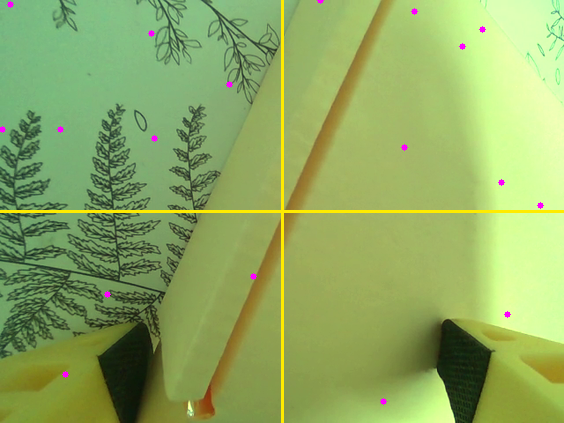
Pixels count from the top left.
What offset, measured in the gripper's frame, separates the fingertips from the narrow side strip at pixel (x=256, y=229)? Move 0.7 centimeters left, 4.0 centimeters up and 1.2 centimeters back.
